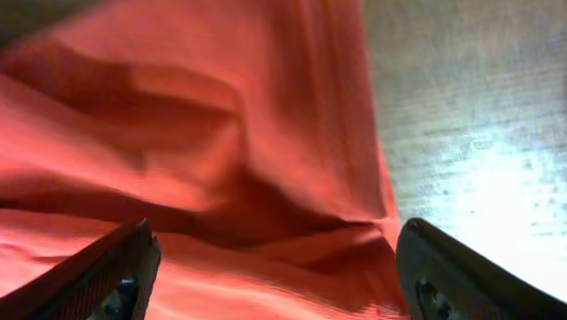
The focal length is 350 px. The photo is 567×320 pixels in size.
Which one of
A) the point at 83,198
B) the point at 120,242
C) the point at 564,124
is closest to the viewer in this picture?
the point at 120,242

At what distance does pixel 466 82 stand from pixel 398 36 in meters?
0.027

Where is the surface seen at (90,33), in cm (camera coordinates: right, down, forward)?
(-6.6, -4.3, 11.5)

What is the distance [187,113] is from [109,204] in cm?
5.5

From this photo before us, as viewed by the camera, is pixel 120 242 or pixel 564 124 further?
pixel 564 124

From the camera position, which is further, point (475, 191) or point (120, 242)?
point (475, 191)

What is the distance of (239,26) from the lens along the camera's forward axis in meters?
0.107

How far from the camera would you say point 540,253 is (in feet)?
0.446

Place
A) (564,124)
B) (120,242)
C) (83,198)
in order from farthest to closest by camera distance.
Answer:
(83,198), (564,124), (120,242)

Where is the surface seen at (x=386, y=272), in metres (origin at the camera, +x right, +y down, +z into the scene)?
(0.039, 0.042, 0.132)

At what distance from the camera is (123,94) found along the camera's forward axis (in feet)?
0.403

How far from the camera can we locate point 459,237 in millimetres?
138

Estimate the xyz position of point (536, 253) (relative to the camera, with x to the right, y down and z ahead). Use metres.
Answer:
(0.098, 0.036, 0.136)

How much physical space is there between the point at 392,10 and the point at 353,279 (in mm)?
96

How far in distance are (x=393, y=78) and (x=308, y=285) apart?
83 millimetres

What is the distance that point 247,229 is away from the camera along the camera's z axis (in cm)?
14.0

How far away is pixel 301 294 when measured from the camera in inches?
5.37

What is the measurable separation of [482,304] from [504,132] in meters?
0.074

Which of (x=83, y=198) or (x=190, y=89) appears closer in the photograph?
(x=190, y=89)

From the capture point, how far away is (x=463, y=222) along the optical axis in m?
0.134

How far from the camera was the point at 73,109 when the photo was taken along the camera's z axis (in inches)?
4.92

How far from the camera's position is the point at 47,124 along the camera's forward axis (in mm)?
123

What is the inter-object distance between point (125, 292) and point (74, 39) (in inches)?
3.68
